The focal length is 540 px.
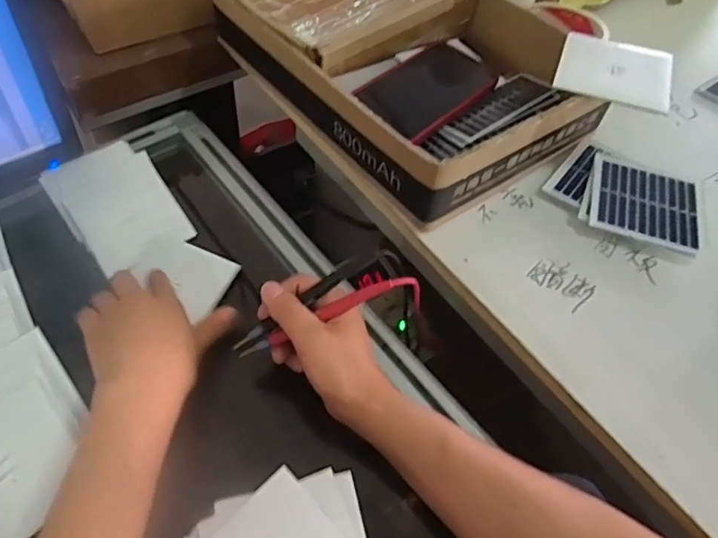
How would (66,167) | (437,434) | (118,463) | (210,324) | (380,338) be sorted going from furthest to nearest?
(66,167) → (380,338) → (210,324) → (437,434) → (118,463)

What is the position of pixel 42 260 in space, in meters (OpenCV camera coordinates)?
(-0.287, -0.009, 0.469)

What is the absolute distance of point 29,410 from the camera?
38.1 cm

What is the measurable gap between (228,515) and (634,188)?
410 mm

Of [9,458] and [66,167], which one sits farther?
[66,167]

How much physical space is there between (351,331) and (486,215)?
0.168m

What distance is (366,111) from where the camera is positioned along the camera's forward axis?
42.6 cm

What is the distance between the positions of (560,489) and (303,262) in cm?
27.1

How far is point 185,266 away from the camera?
0.480 metres

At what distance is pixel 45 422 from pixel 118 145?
0.969ft

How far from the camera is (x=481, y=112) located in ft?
1.674

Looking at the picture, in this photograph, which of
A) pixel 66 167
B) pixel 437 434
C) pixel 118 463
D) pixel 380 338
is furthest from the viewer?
pixel 66 167

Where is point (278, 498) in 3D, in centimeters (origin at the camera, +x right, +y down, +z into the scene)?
(-5.2, 14.2, 35.2)

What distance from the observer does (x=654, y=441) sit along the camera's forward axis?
37.6 cm

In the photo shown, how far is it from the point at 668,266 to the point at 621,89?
149 millimetres

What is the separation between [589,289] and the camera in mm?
434

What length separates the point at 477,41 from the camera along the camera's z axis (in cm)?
58.7

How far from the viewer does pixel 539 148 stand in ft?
1.557

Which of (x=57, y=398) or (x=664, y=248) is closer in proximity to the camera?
(x=57, y=398)

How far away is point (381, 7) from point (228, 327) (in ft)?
1.125

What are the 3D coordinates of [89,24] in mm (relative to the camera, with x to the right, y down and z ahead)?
(-293, -265, 541)

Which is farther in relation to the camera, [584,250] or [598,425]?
[584,250]

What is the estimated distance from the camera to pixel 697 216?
471 millimetres
